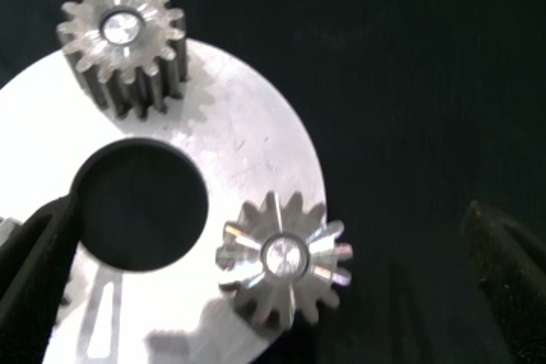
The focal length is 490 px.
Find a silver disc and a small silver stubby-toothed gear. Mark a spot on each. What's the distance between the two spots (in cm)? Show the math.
Silver disc: pixel (152, 338), depth ≈ 16.7 cm
Small silver stubby-toothed gear: pixel (122, 31), depth ≈ 16.4 cm
Difference in the image plane ≈ 10.4 cm
Depth difference = 16.7 - 16.4 = 0.3 cm
Distance = sqrt(difference in the image plane^2 + depth difference^2) = sqrt(10.4^2 + 0.3^2) = 10.4 cm
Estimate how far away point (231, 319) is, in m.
0.169
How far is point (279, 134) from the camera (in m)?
0.188
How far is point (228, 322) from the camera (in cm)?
16.9
